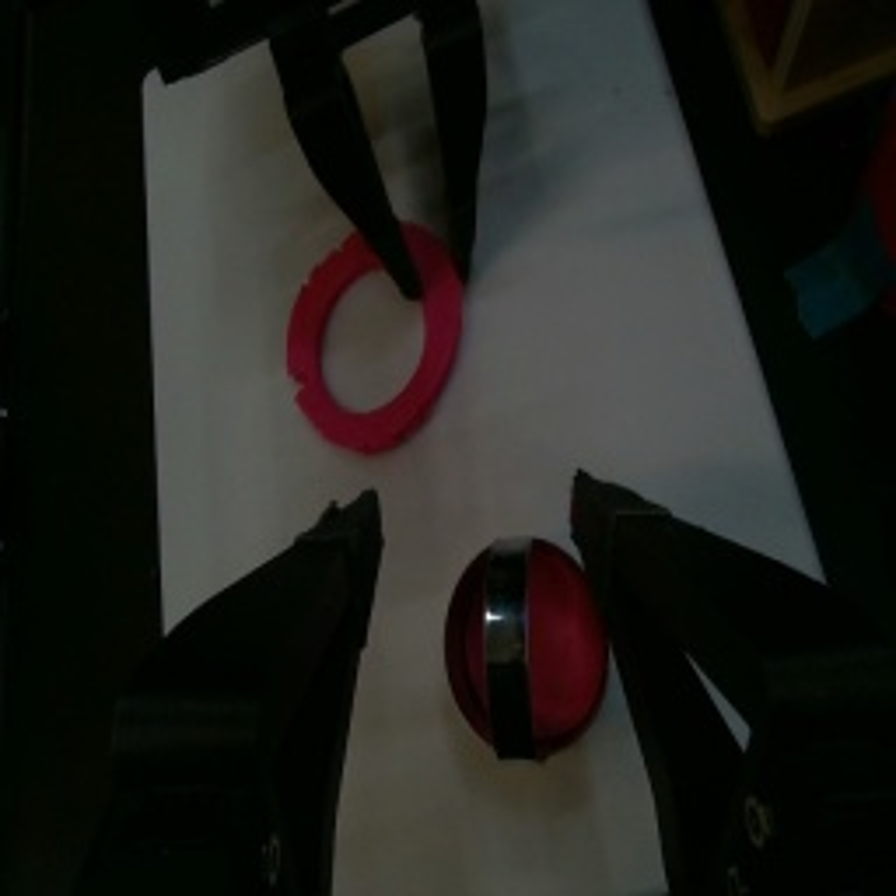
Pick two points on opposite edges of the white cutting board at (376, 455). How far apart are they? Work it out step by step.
Physical size ≈ 28.3 cm
Edge pixels: (157, 465), (780, 438)
Apparent size = √((780 - 157)² + (465 - 438)²) = 624 px
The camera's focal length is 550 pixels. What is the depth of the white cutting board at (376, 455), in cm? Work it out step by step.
Distance from the camera = focal length · physical size / apparent size = 550 · 28.3 / 624 = 24.9 cm
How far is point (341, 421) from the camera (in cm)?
25.1
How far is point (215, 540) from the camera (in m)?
0.262
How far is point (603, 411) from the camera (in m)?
0.224
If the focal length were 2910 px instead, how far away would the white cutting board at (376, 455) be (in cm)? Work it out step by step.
Distance from the camera = focal length · physical size / apparent size = 2910 · 28.3 / 624 = 132.0 cm
